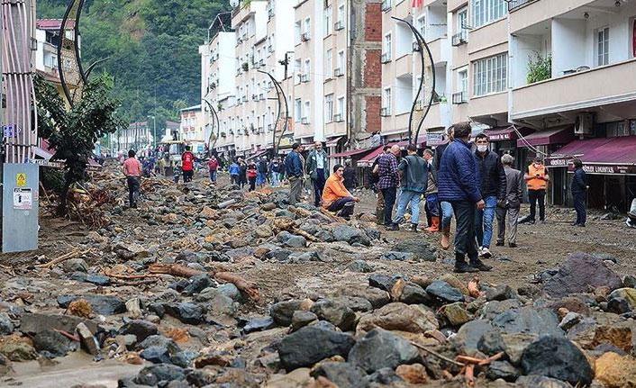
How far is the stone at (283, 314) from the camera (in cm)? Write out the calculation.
Edges: (269, 308), (300, 308)
Actual size ~ 27.6 cm
Size in the image = 300 - 269 = 31 px
Focal length ~ 900 px
Distance from the camera = focal length * actual size / size in the image = 900 * 27.6 / 31 = 801.3 cm
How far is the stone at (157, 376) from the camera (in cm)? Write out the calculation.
Edges: (135, 376), (186, 376)
Actual size ~ 34.0 cm
Size in the image = 186 - 135 = 51 px
Distance from the camera = focal length * actual size / size in the image = 900 * 34.0 / 51 = 600.0 cm
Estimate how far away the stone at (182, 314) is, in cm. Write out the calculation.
Edges: (164, 307), (205, 314)
Actual size ~ 38.5 cm
Size in the image = sqrt((205 - 164)**2 + (314 - 307)**2) = 42 px
Distance from the camera = focal length * actual size / size in the image = 900 * 38.5 / 42 = 825.0 cm
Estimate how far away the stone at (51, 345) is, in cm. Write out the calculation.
Edges: (32, 336), (76, 348)
Actual size ~ 36.8 cm
Size in the image = sqrt((76 - 32)**2 + (348 - 336)**2) = 46 px
Distance from the camera = focal length * actual size / size in the image = 900 * 36.8 / 46 = 720.0 cm
